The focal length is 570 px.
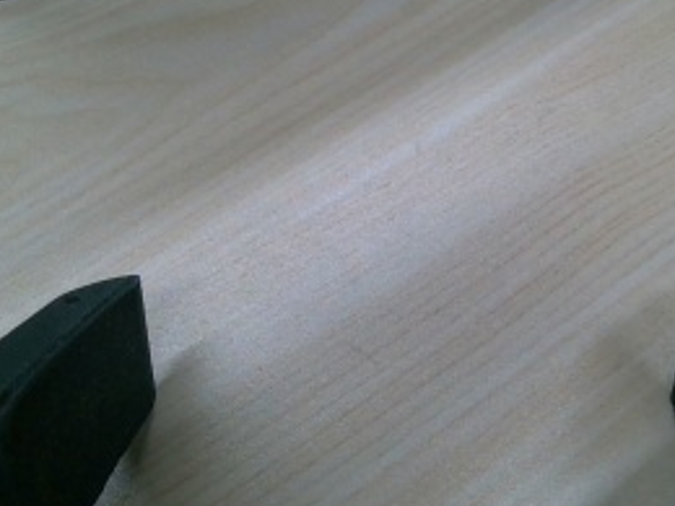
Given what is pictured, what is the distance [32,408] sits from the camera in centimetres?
6.3

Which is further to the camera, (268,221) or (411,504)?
(268,221)

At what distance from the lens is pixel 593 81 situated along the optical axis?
0.440 feet

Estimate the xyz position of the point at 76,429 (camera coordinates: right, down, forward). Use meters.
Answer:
(-0.033, 0.022, 0.071)

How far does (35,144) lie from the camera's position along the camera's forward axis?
135 millimetres

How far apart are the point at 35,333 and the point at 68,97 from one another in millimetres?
89

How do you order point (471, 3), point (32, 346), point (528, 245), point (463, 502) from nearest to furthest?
point (32, 346) < point (463, 502) < point (528, 245) < point (471, 3)

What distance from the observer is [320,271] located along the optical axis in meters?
0.117

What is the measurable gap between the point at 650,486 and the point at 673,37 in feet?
0.356

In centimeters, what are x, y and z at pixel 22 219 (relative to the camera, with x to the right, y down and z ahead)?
(-6.9, -0.7, 12.6)

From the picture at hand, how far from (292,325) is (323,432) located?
22 mm

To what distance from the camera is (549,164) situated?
4.94 inches

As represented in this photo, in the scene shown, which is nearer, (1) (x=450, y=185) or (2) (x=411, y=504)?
(2) (x=411, y=504)

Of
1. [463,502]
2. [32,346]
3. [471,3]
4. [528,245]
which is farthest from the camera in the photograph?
[471,3]

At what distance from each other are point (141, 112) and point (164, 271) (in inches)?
1.70

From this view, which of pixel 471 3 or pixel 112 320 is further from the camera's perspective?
pixel 471 3

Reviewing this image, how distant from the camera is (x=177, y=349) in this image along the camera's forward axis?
0.112 m

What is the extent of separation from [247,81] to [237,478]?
9.2 cm

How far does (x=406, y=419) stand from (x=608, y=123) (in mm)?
84

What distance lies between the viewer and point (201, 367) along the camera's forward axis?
0.110 m

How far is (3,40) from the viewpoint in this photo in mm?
150

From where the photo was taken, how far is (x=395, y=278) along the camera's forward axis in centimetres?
11.5

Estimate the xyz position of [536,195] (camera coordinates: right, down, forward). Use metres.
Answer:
(0.044, -0.012, 0.122)
